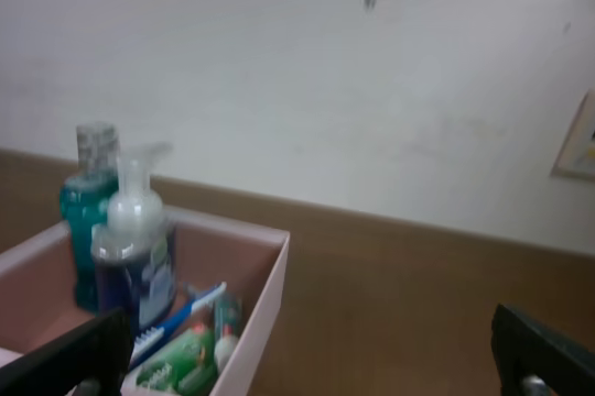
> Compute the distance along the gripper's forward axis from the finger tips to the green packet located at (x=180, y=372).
Approximately 11.4 cm.
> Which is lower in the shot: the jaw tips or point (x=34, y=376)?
Point (x=34, y=376).
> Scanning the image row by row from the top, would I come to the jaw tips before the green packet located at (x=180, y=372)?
Yes.
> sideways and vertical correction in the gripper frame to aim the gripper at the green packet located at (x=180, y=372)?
9.3 cm left, 15.9 cm down.
